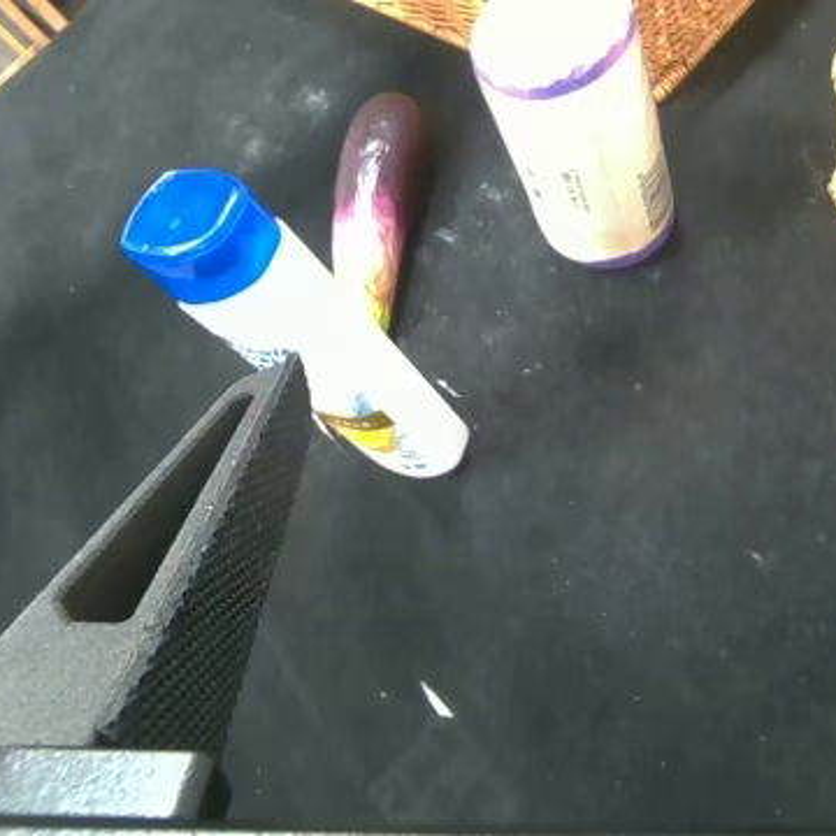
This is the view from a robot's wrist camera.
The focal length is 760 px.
Q: If the camera turned toward the bottle near x=214, y=247 and badly overshot, from which edge of the view would the bottle near x=214, y=247 leave, left or right?
A: Right
Q: Which way should the camera pan to bring the bottle near x=214, y=247 to the middle of the frame: right or left?
A: Left
Q: Does `assert z(the bottle near x=214, y=247) <= z(the eggplant near x=379, y=175)` pass, with z the distance along the camera's optical axis?
A: Yes
Q: Using a heat-style depth colormap where near is light and far is dark, would the bottle near x=214, y=247 or the eggplant near x=379, y=175 be the darker patch? Answer the bottle near x=214, y=247 or the eggplant near x=379, y=175.
A: The eggplant
